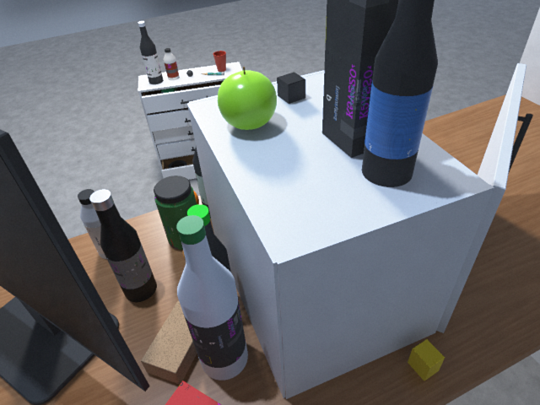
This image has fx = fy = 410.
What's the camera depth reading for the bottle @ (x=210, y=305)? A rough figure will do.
About 51 cm
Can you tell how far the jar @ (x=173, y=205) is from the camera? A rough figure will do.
About 75 cm
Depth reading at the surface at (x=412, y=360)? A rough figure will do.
About 62 cm
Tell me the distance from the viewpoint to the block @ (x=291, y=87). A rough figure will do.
About 62 cm
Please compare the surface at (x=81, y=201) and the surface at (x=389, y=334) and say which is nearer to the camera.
The surface at (x=389, y=334)
